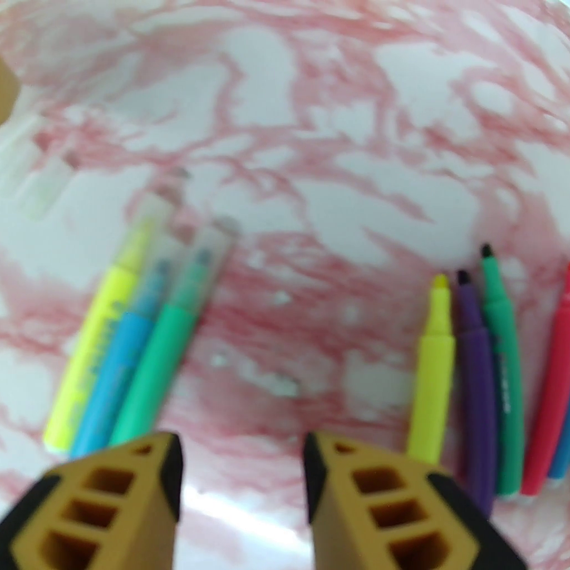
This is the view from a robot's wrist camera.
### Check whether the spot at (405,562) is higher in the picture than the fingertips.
no

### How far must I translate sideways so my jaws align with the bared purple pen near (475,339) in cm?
9.1 right

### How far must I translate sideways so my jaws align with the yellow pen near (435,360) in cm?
7.3 right

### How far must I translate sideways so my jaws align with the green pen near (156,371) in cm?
3.7 left

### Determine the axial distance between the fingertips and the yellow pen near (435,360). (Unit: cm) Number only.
3.9

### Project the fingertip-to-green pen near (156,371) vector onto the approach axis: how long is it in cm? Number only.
5.1

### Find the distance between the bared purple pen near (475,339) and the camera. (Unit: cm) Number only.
12.6

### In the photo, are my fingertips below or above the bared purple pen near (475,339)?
below

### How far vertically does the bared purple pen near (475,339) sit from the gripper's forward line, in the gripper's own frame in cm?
0.2 up

